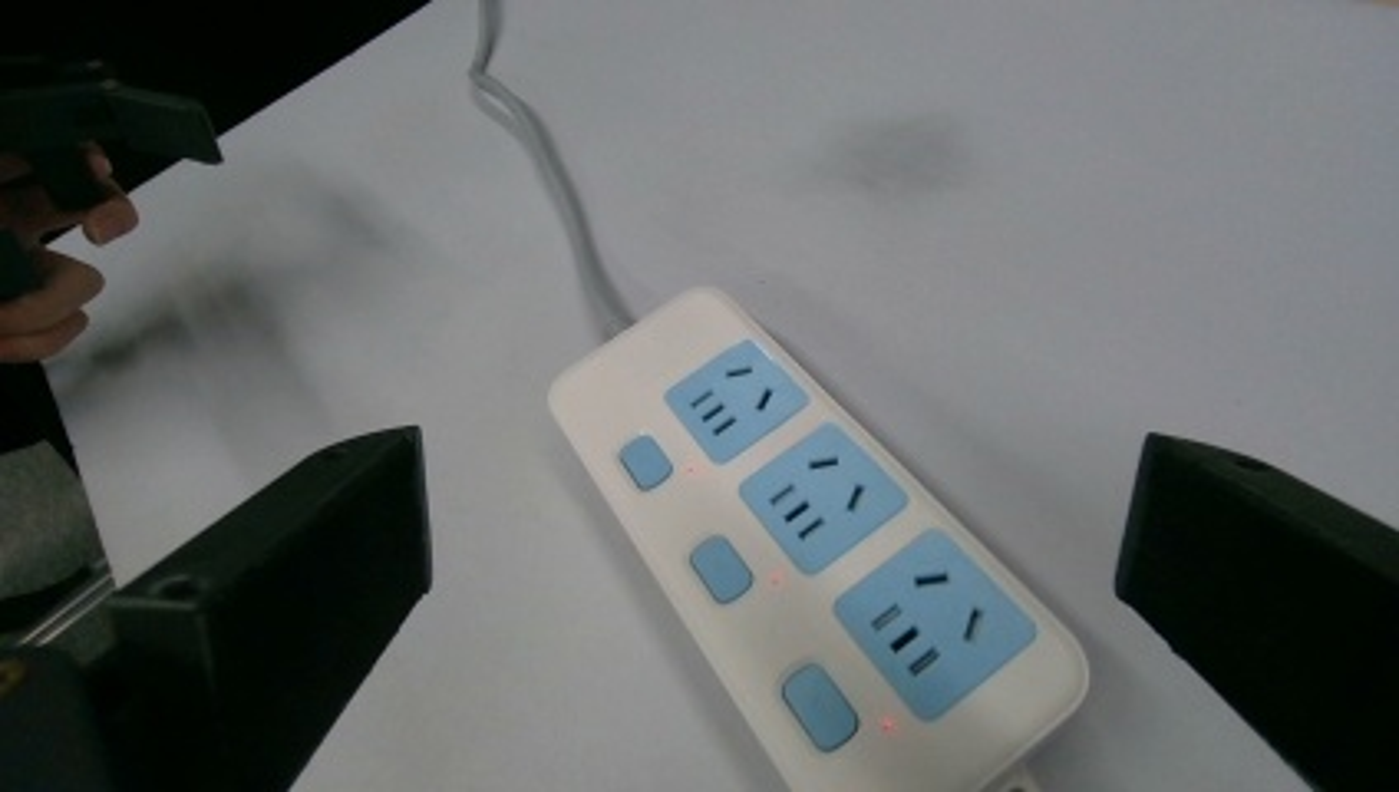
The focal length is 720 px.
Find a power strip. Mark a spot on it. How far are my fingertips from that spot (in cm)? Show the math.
Where the fingertips would meet: pixel (755, 437), depth ≈ 11.2 cm
Power strip: pixel (816, 532), depth ≈ 18.6 cm
Ahead = object depth - fingertip depth = 18.6 - 11.2 = 7.4 cm
Right of the fingertips ≈ 2.2 cm
Down from the fingertips ≈ 2.9 cm
Straight-line distance = sqrt(ahead^2 + right^2 + down^2) = sqrt(7.4^2 + 2.2^2 + 2.9^2) = 8.2 cm
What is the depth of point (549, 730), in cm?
20.5
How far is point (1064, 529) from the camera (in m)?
0.199
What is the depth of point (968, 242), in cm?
26.5
